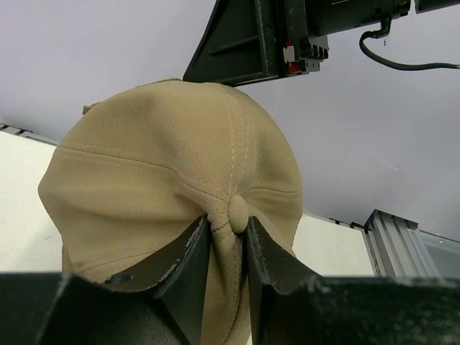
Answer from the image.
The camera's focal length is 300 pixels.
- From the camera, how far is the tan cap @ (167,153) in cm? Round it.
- 16 cm
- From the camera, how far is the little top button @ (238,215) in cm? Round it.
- 15 cm
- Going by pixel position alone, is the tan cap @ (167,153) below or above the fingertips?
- above
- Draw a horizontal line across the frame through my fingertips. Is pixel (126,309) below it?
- yes
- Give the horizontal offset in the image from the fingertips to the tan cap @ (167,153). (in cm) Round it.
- left by 3 cm
